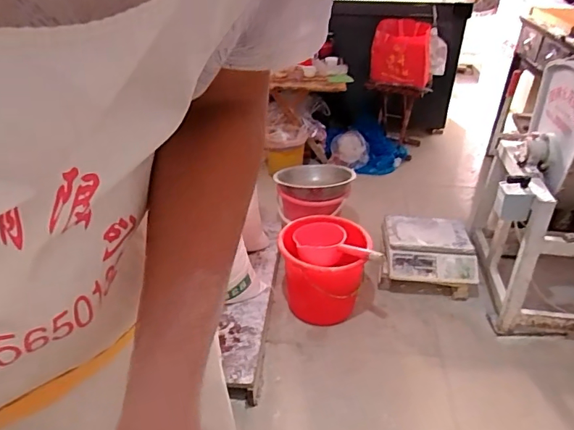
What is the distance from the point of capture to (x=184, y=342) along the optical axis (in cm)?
29.3

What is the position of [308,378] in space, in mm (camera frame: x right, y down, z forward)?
(69, 530, 1497)

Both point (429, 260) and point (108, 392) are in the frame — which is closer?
point (108, 392)

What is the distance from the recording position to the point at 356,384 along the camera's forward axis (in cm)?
150.1

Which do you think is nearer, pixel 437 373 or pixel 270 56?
pixel 270 56

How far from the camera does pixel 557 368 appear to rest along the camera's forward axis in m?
1.602

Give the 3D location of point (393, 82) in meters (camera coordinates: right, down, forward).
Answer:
(0.611, -0.761, 2.657)

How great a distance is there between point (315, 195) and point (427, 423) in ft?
3.105

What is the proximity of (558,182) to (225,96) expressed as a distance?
4.613 ft

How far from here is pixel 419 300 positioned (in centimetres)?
180.2

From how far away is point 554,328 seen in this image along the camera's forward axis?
163.1 cm

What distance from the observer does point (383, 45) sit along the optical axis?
2706 mm

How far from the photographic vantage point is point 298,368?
1.521 meters

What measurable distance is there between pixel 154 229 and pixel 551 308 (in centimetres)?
172.9

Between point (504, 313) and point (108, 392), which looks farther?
point (504, 313)

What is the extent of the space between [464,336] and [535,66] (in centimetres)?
141.0

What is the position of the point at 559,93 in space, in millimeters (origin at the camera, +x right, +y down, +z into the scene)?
(851, -380, 1443)

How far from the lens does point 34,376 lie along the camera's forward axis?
30.6cm

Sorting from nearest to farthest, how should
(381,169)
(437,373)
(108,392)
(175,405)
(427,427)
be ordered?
(175,405)
(108,392)
(427,427)
(437,373)
(381,169)

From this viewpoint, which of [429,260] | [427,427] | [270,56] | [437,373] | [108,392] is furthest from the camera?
[429,260]

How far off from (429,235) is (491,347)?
0.478 metres

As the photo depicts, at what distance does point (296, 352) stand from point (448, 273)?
698 mm

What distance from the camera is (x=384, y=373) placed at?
1.546 meters
